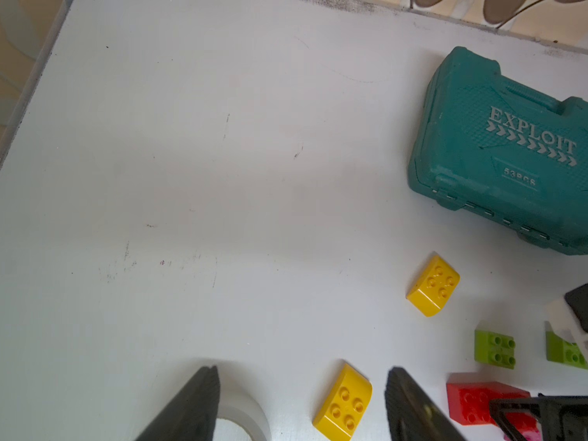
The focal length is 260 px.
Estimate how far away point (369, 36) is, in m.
0.393
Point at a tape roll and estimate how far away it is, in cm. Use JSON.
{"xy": [240, 410], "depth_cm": 21.4}
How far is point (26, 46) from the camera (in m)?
0.331
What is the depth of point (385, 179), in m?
0.335
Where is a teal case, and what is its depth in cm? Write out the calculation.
Position in the image: (515, 156)
Endpoints: (497, 222), (549, 96)
Size in the image = √((549 − 497)² + (222 − 96)²) = 136 px
Physical size ≈ 17.4 cm
Depth = focal length × physical size / size in the image = 260 × 17.4 / 136 = 33.3 cm
